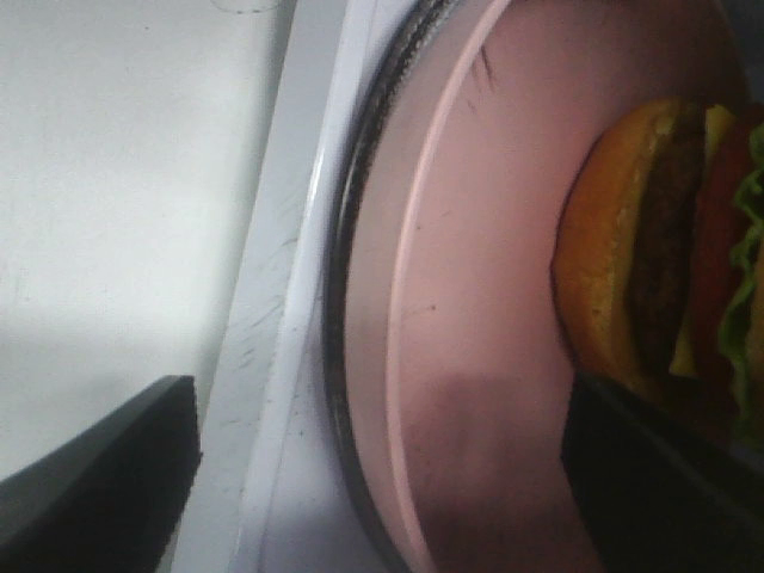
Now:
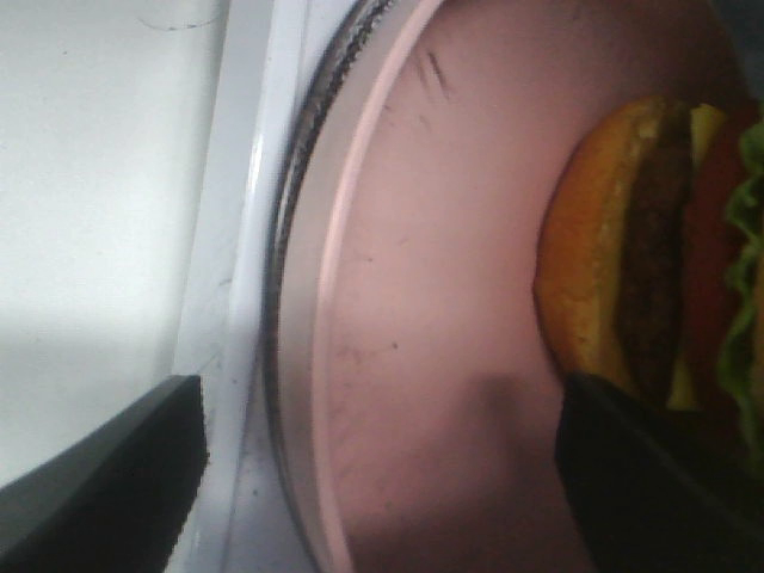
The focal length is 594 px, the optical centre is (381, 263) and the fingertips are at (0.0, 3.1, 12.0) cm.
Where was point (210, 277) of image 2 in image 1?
[273, 240]
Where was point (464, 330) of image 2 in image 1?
[491, 299]
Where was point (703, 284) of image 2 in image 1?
[710, 261]
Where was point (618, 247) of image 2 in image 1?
[634, 229]
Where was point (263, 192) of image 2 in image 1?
[330, 162]
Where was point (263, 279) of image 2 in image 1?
[328, 238]
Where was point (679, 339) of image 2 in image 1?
[684, 312]
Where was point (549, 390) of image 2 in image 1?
[559, 362]
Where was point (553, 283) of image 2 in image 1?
[570, 262]
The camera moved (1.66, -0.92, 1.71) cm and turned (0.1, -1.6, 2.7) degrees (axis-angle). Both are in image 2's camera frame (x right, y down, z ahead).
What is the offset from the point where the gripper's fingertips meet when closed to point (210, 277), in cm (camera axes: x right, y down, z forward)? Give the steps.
Same point in image 1: (273, 240)
Lens distortion: small
Corrected for the turn = (273, 240) rotated by (-0.1, 1.6, -2.7) degrees = (289, 246)
Disparity in x = 289 - 210 = 79 px
Pixels from centre = 289 - 381 = -92 px
Depth = (focal length × move right - pixels from centre × move ahead) / disparity = (594 × 1.66 - (-92) × 1.71) / 79 = (986.04 - (-157.32)) / 79 = 1143.36 / 79 = 14.5 cm
Right of the camera = (x - centre x) × depth / focal length = (210 - 381) × 14.5 / 594 = -4.2 cm
Down from the camera = (y - centre y) × depth / focal length = (277 - 263) × 14.5 / 594 = 0.3 cm
From the fingertips = (right, down, depth) - fingertips = (-4.2, 0.3, 14.5) - (0.0, 3.1, 12.0) = (-4.2, -2.8, 2.5) cm
Between the fingers? no
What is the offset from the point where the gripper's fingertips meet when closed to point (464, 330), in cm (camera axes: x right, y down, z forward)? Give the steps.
Same point in image 1: (491, 299)
Lens distortion: small
Corrected for the turn = (491, 299) rotated by (-0.1, 1.6, -2.7) degrees = (510, 295)
Disparity in x = 510 - 464 = 46 px
Pixels from centre = 510 - 381 = 129 px
Depth = (focal length × move right - pixels from centre × move ahead) / disparity = (594 × 1.66 - 129 × 1.71) / 46 = (986.04 - 220.59) / 46 = 765.45 / 46 = 16.6 cm
Right of the camera = (x - centre x) × depth / focal length = (464 - 381) × 16.6 / 594 = 2.3 cm
Down from the camera = (y - centre y) × depth / focal length = (330 - 263) × 16.6 / 594 = 1.9 cm
From the fingertips = (right, down, depth) - fingertips = (2.3, 1.9, 16.6) - (0.0, 3.1, 12.0) = (2.3, -1.2, 4.6) cm
Between the fingers? no
